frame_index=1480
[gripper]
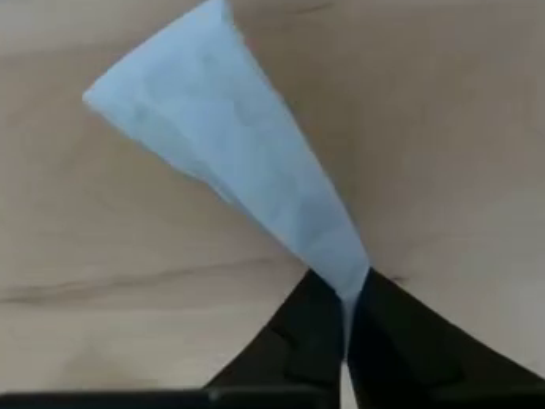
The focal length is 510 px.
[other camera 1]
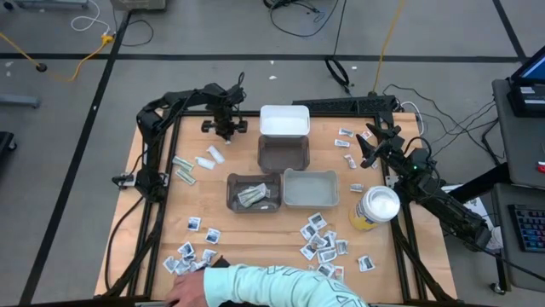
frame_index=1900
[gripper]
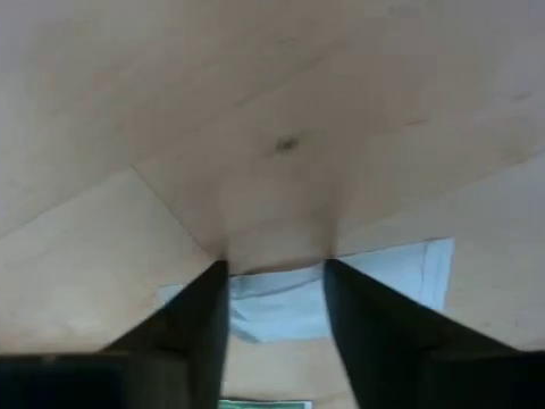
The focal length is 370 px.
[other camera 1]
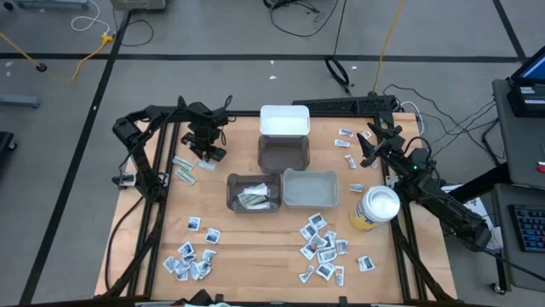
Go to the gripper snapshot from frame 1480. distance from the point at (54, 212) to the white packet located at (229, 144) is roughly 1.4 inches
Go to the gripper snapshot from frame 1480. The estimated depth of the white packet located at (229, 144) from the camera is 3.6 inches.
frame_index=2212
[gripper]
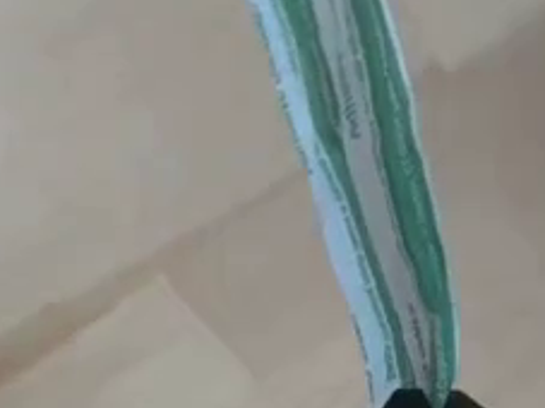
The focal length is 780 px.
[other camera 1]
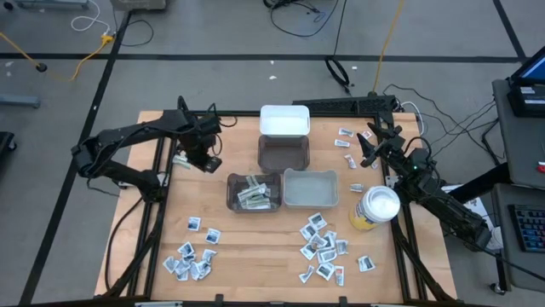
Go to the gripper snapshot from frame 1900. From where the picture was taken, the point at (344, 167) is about 3.5 inches away.
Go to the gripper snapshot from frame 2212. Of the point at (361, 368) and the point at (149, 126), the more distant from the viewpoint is the point at (361, 368).
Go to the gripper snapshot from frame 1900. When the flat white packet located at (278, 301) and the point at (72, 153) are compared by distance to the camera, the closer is the point at (72, 153).
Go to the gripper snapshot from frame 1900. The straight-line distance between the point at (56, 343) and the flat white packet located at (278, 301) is 3.1 inches.
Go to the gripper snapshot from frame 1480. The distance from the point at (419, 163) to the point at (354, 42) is 1.1 inches.
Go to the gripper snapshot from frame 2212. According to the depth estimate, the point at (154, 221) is 8.0 inches from the camera.
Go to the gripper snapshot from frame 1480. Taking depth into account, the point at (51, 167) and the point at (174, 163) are 0.9 inches apart.
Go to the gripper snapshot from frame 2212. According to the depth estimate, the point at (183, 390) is 8.8 inches from the camera.
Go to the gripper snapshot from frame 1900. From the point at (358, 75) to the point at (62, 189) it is 2.9 inches.
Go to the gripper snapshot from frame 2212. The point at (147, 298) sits 8.3 inches from the camera.
